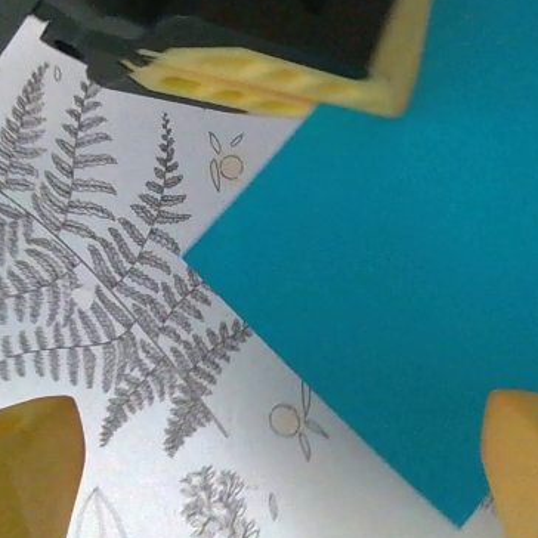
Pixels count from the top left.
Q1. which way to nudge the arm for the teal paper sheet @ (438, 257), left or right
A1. right

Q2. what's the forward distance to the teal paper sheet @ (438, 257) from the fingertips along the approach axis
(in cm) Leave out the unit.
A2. 5.3

